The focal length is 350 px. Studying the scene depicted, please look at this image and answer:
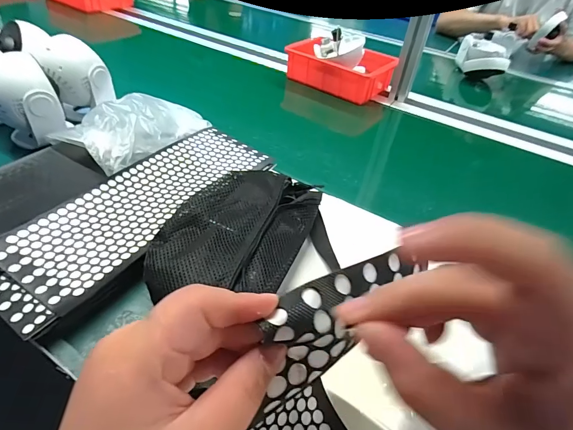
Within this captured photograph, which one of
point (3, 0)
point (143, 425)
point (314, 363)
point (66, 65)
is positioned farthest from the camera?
point (3, 0)

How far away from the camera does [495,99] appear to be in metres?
1.310

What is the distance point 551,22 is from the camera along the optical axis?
109.8cm

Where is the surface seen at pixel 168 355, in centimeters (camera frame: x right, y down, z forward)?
(-4.3, 5.2, 13.0)

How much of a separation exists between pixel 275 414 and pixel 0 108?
568 millimetres

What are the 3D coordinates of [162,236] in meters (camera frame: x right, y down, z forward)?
(-0.138, 0.024, 0.394)

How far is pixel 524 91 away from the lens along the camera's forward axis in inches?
48.73

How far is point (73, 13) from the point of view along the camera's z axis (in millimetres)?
1233

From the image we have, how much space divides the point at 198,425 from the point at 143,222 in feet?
1.147

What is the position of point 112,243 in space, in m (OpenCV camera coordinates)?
(-0.202, 0.033, 0.410)

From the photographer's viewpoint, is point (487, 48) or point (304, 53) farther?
point (487, 48)

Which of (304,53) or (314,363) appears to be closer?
(314,363)

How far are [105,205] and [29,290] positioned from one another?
13.3cm

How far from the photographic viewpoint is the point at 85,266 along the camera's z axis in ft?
1.258

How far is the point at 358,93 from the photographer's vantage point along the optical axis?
0.822m

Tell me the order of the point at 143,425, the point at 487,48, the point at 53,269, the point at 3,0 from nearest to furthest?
the point at 143,425 < the point at 53,269 < the point at 487,48 < the point at 3,0

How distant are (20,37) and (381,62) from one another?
0.741 meters

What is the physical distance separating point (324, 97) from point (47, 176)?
2.074 feet

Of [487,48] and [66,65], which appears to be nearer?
[66,65]

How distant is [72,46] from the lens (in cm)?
59.3

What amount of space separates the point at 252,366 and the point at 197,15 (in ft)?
6.985

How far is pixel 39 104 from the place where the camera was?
0.530 meters

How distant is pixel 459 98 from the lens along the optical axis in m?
1.073
